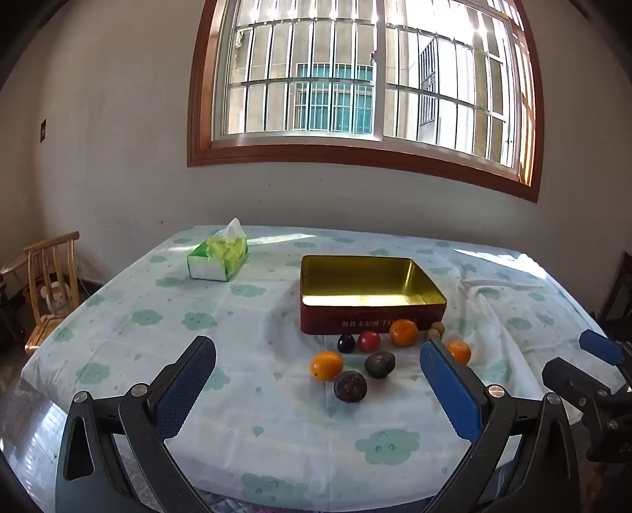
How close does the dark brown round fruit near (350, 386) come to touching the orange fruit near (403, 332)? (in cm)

9.7

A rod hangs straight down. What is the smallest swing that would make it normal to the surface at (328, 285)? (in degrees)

2

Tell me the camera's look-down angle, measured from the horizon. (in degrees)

23

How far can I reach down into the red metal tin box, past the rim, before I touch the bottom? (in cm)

4.4

